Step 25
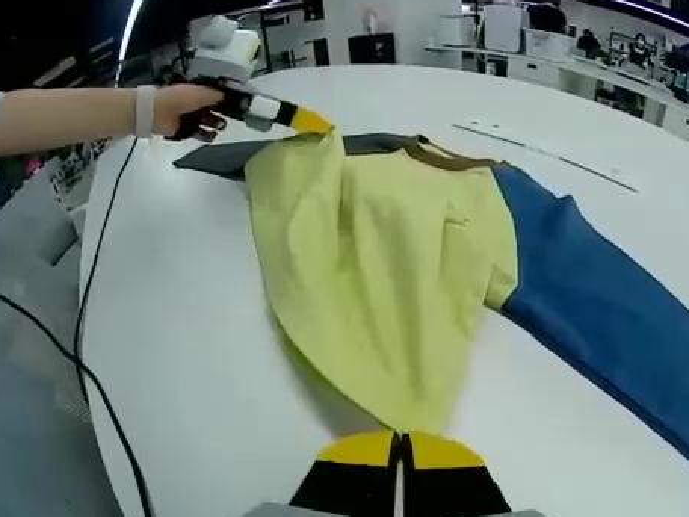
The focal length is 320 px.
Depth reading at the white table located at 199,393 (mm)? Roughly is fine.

I'd say 172 millimeters.

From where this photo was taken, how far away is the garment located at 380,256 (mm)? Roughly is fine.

Roughly 192 millimeters.

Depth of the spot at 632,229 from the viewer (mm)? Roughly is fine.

It's roughly 217 millimeters from the lens.

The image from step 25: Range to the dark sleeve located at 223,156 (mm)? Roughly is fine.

I'd estimate 495 millimeters.

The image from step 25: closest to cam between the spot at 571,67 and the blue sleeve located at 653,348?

That's the blue sleeve located at 653,348.

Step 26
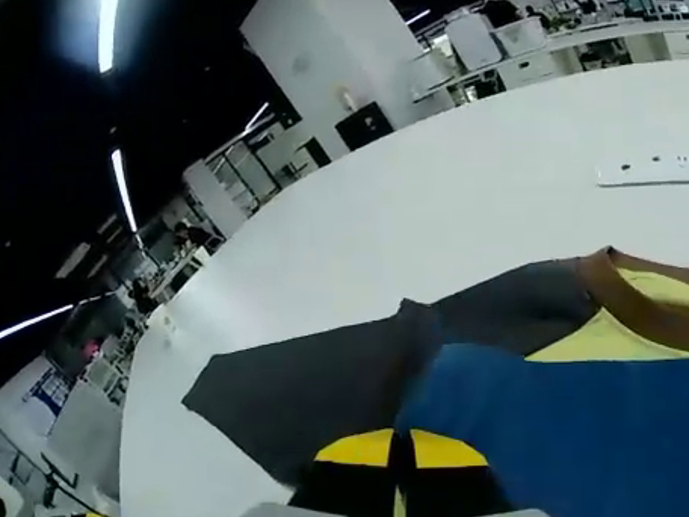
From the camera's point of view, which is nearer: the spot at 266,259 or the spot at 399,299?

The closer one is the spot at 399,299.

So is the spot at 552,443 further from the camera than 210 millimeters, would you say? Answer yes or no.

No.

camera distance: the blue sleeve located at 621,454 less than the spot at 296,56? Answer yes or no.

Yes.

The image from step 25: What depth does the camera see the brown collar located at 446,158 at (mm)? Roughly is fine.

330 millimeters from the camera.

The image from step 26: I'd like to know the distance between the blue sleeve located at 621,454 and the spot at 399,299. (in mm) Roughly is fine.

They're about 196 millimeters apart.

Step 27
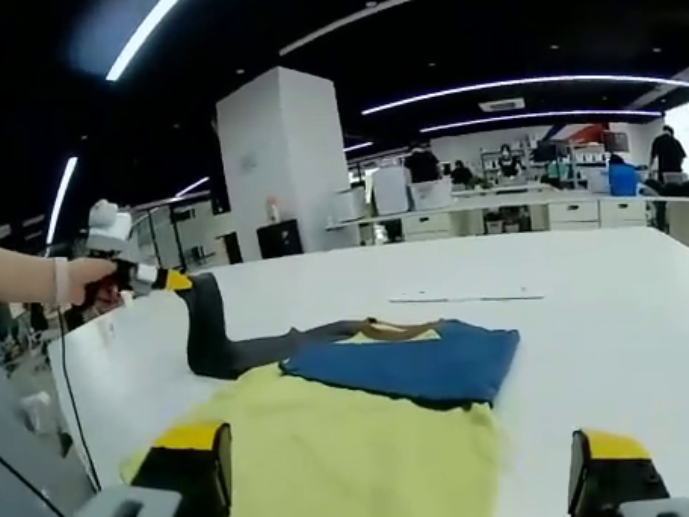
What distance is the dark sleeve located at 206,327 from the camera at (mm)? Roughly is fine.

Somewhere near 450 millimeters.

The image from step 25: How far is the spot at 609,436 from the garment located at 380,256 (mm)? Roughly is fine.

Straight line: 171 millimeters.

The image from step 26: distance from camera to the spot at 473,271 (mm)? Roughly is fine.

Depth: 220 millimeters.

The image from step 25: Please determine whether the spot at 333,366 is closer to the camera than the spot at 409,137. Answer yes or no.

Yes.

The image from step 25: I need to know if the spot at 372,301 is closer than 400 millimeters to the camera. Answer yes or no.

Yes.

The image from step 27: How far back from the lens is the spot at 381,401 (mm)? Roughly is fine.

300 millimeters or so.

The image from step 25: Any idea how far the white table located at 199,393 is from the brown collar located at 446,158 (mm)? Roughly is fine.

323 millimeters

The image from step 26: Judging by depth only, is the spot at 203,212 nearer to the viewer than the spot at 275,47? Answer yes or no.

No.

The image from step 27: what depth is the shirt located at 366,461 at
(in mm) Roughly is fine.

Estimated at 221 millimeters.

